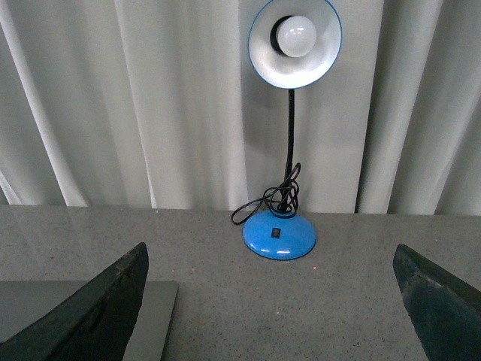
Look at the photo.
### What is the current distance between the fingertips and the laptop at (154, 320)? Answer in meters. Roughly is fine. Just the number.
0.37

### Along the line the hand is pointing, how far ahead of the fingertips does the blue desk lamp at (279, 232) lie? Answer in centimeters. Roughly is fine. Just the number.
34

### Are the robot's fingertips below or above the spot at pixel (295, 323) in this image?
above

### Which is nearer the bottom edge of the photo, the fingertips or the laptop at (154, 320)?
the laptop at (154, 320)

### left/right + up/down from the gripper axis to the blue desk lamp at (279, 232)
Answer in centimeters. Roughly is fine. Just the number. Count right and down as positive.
(6, 27)

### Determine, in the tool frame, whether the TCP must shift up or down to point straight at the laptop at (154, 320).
down

